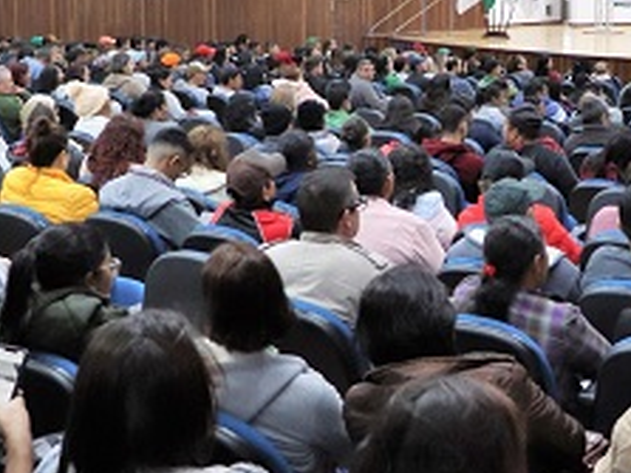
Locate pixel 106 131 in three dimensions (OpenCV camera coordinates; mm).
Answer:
(-905, -465, 5945)

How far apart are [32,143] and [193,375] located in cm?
364

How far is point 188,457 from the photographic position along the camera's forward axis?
2053mm

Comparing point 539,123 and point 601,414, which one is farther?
point 539,123

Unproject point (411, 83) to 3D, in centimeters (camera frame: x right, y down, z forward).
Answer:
(83, -132, 1128)

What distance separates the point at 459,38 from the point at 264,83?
10633 mm

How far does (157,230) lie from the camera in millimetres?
5129

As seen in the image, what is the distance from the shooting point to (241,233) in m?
4.82

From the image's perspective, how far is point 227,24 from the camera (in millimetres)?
19464

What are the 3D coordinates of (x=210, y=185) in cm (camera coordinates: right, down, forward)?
(-45, -23, 593)

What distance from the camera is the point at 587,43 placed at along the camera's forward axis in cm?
1974

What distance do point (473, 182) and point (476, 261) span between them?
2316mm

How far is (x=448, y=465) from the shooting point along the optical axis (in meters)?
1.59

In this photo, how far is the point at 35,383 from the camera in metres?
2.98

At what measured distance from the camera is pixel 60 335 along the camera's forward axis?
313cm

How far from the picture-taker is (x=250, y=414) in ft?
9.33

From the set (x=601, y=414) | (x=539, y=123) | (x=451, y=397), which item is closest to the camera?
(x=451, y=397)

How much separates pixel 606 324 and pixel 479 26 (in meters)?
20.1

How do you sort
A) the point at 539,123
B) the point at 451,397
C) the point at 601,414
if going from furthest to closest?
the point at 539,123, the point at 601,414, the point at 451,397

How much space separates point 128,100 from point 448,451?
7218mm

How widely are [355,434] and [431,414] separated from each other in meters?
1.05
